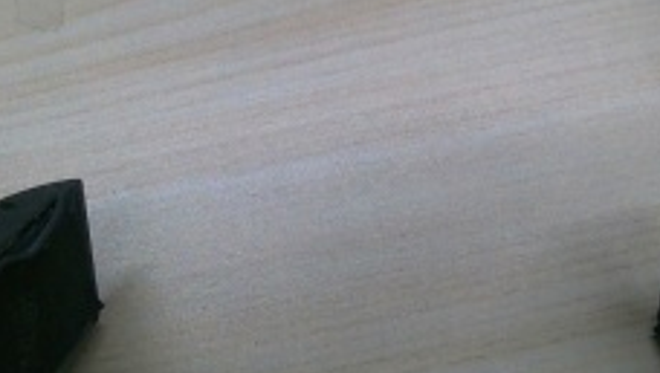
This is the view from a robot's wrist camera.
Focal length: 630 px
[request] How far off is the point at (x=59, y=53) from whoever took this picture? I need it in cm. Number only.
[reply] 12.3
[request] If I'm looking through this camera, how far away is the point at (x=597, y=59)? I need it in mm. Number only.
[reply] 124
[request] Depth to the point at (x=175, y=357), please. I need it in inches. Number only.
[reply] 3.9
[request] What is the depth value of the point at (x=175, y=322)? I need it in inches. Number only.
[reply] 4.0
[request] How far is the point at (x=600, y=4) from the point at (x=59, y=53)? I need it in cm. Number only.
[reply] 11.1
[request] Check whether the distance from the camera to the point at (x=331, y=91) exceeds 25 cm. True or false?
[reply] false
